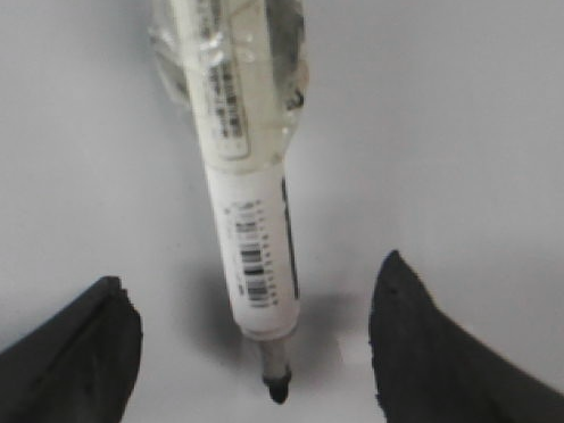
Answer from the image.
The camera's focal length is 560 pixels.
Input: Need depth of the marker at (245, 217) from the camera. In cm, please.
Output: Approximately 11.3cm
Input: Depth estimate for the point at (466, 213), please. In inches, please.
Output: Approximately 5.7in
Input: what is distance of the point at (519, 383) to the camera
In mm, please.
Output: Approximately 84mm
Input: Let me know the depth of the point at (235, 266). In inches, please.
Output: Approximately 4.7in
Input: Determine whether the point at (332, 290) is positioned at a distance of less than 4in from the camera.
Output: No
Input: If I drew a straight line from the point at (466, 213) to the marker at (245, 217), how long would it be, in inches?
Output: Approximately 2.5in
